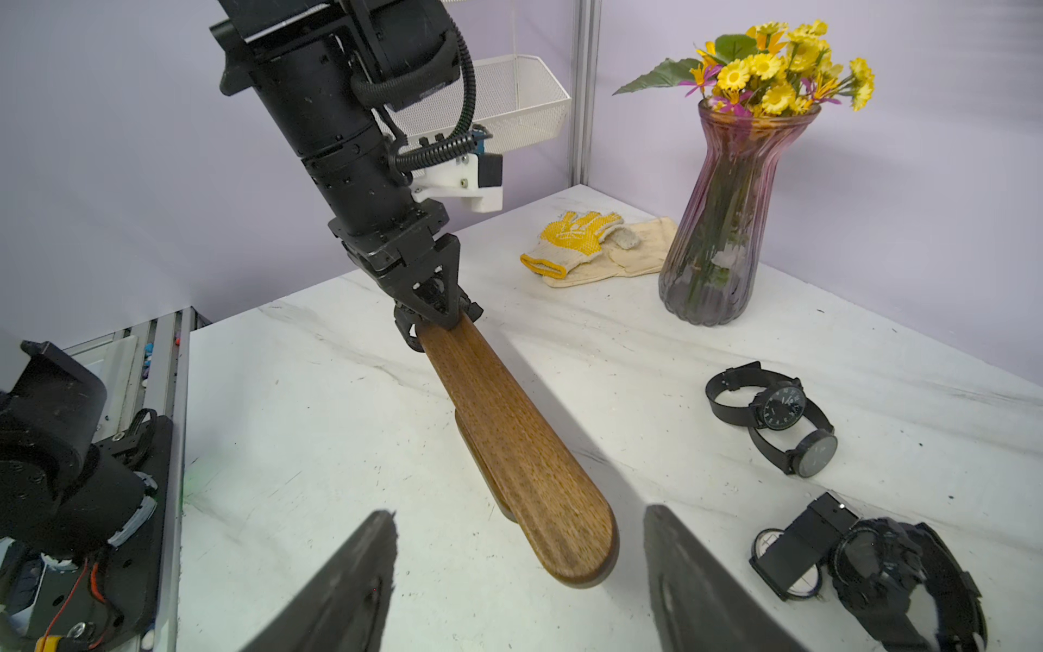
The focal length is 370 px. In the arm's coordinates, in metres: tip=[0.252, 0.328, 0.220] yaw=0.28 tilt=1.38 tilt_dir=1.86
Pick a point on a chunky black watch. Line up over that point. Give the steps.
Chunky black watch: pixel (777, 408)
Going straight down, the gripper lands: below the image
Error right in the image ≈ 0.209 m
Error up in the image ≈ 0.158 m
Image right, in the arm's axes = (cos(yaw), sin(yaw)) = (cos(0.28), sin(0.28)) = (0.961, 0.276)
Image up, in the arm's axes = (-sin(yaw), cos(yaw)) = (-0.276, 0.961)
Move = error right * image right + error up * image up = 0.209 * (0.961, 0.276) + 0.158 * (-0.276, 0.961) = (0.157, 0.210) m
Goal = tip + move = (0.252, 0.328) + (0.157, 0.210) = (0.409, 0.538) m
Distance to move = sqrt(0.157^2 + 0.210^2) = 0.262 m
Lined up before the move (within 0.02 m)? 0.262 >= 0.02, so no
